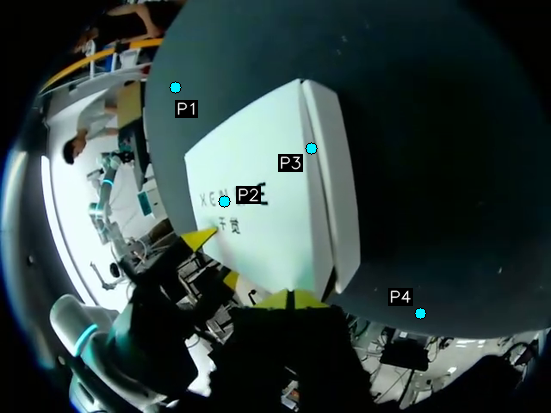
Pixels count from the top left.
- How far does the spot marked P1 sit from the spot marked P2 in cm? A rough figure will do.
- 32 centimetres
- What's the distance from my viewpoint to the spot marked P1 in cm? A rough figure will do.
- 24 centimetres
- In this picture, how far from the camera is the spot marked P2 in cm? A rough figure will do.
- 15 centimetres
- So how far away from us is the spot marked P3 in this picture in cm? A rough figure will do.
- 9 centimetres
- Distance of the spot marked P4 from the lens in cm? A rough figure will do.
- 12 centimetres
